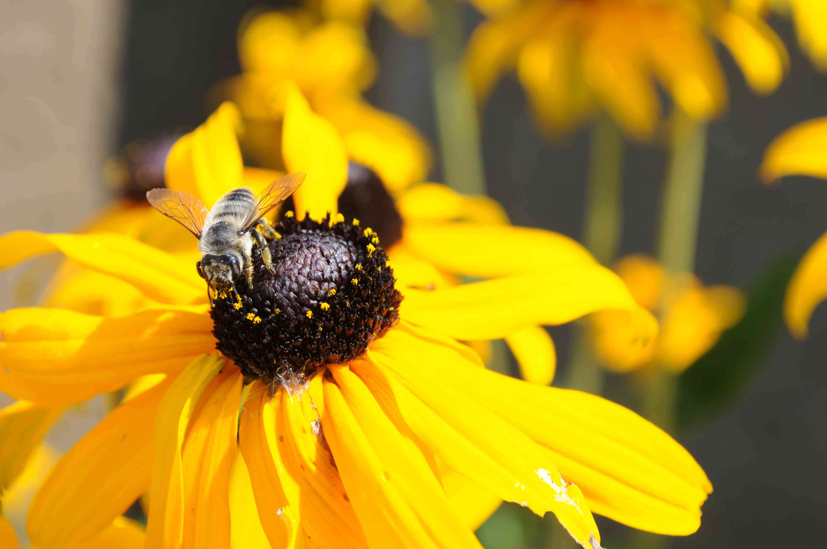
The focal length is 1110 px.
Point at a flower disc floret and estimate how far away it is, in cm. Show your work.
Location: (308, 301)
Edge pixels: (225, 354), (384, 251)
Size in pixels = sqrt((384 - 225)^2 + (354 - 251)^2) = 189 px
Physical size: about 1.8 cm
Depth = focal length * physical size / size in pixels = 1110 * 1.8 / 189 = 10.6 cm
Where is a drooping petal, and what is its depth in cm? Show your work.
Location: (580, 440)
Edge pixels: (389, 331), (699, 509)
Size in pixels = sqrt((699 - 389)^2 + (509 - 331)^2) = 357 px
Physical size: about 3.2 cm
Depth = focal length * physical size / size in pixels = 1110 * 3.2 / 357 = 9.9 cm
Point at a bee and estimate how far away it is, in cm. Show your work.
Location: (227, 227)
Edge pixels: (156, 209), (300, 184)
Size in pixels = sqrt((300 - 156)^2 + (209 - 184)^2) = 146 px
Physical size: about 1.5 cm
Depth = focal length * physical size / size in pixels = 1110 * 1.5 / 146 = 11.4 cm
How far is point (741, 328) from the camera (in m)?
0.148
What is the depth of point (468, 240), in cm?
13.2
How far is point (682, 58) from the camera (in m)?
0.156
